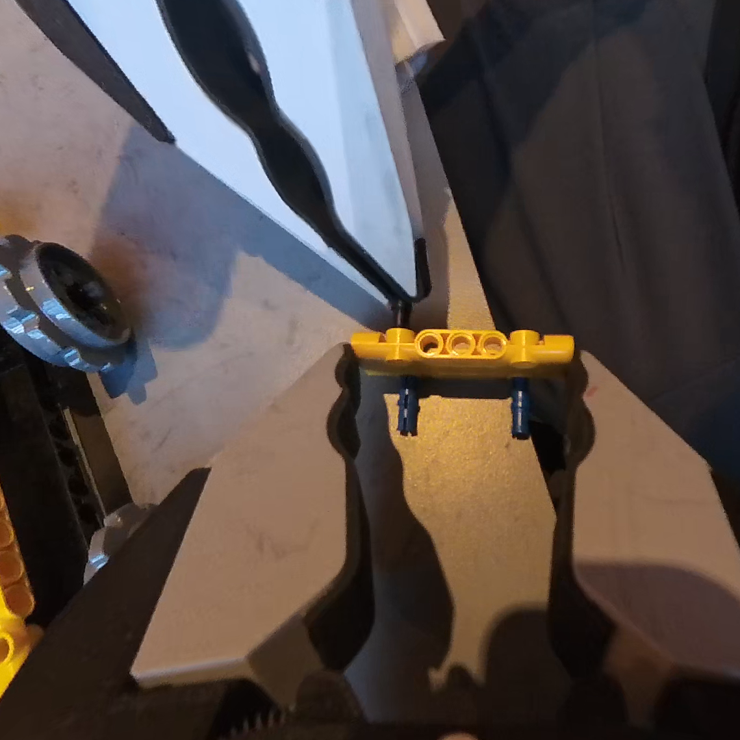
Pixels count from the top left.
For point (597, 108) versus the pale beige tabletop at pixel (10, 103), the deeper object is point (597, 108).
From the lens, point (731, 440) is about 19.5 cm away.
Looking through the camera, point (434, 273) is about 16.3 cm away.
